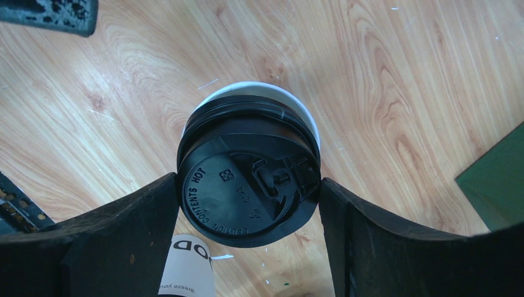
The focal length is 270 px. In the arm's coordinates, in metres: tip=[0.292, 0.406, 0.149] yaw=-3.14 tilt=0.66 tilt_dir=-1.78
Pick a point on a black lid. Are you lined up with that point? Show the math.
Black lid: at (248, 179)
Going straight down, the gripper lands at: (248, 179)
Offset right in the picture: about -0.002 m
Offset up in the picture: about 0.006 m
Picture right, in the arm's axes = (cos(yaw), sin(yaw)) = (cos(-3.14), sin(-3.14)) = (-1.000, -0.002)
Picture up, in the arm's axes = (-sin(yaw), cos(yaw)) = (0.002, -1.000)
Move = offset right * picture right + offset up * picture up = -0.002 * (-1.000, -0.002) + 0.006 * (0.002, -1.000) = (0.002, -0.006) m
Target = tip + move = (0.292, 0.406) + (0.002, -0.006) = (0.294, 0.400) m
Length of the move = sqrt(0.002^2 + (-0.006)^2) = 0.006 m
Lined up (within 0.02 m)? 0.006 < 0.02, so yes
